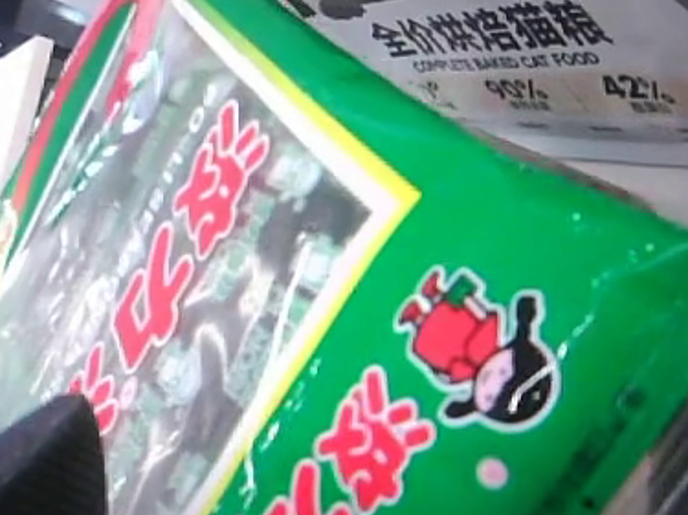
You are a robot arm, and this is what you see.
1. distance the point at (545, 440) and the point at (626, 273)
(in centimeters) Format: JSON
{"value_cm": 2.0}
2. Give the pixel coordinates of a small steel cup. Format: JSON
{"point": null}
3. Which would the camera see as farther away: the point at (136, 215) or the green seaweed snack bag at (329, 330)? Format: JSON
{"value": "point at (136, 215)"}
4. Depth estimate for the point at (641, 44), please. (in centimeters) Format: JSON
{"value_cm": 24.9}
